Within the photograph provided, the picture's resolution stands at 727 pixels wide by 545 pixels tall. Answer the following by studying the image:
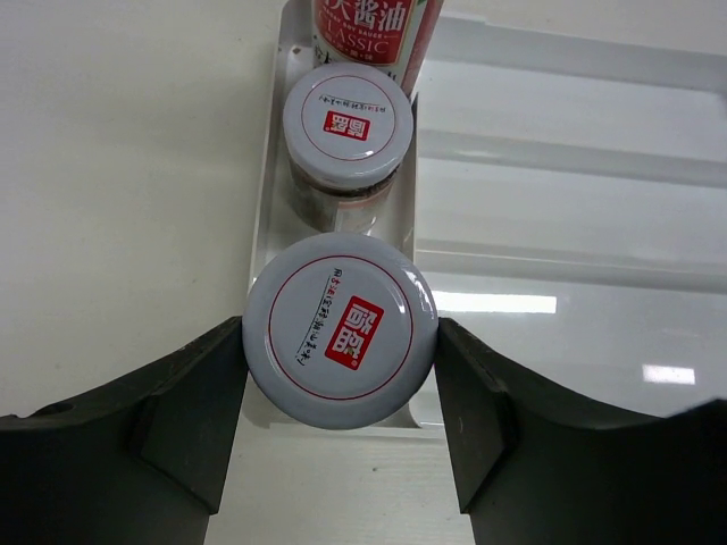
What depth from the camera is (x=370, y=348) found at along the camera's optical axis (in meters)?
0.135

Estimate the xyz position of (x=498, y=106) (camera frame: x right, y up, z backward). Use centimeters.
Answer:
(10.4, 12.6, -32.1)

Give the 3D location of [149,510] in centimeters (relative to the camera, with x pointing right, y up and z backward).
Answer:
(-3.7, -4.2, -7.9)

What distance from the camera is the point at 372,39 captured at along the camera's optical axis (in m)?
0.201

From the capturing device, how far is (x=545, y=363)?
29.0 centimetres

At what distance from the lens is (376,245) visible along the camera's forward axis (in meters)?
0.141

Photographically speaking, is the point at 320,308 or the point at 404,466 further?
the point at 404,466

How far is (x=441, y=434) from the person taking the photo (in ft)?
0.904

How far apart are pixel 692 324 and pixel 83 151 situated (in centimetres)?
43.3

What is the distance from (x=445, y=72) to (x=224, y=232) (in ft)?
0.644

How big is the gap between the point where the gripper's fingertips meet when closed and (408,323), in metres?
0.025

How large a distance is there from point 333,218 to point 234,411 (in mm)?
148

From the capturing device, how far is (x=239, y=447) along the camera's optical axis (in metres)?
0.266

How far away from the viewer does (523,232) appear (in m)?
0.305

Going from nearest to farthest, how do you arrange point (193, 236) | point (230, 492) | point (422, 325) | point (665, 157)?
point (422, 325), point (230, 492), point (193, 236), point (665, 157)

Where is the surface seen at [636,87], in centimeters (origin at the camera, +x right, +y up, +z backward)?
(21.7, 14.7, -33.7)

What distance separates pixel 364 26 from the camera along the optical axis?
195mm

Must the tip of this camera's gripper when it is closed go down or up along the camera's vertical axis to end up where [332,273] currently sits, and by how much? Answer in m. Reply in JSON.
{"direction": "up", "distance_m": 0.018}

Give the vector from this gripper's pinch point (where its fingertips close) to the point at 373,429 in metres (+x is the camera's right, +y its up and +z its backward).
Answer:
(0.016, -0.077, -0.124)

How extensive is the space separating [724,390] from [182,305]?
36.6 cm

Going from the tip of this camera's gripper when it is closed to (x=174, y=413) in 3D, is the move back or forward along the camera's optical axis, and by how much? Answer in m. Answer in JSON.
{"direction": "back", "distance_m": 0.060}

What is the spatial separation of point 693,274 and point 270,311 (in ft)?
1.049

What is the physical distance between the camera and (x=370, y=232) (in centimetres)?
29.6

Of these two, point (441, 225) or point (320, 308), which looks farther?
point (441, 225)

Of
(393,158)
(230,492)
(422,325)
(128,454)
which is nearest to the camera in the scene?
(128,454)

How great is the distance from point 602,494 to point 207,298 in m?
0.261

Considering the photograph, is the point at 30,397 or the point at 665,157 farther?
the point at 665,157
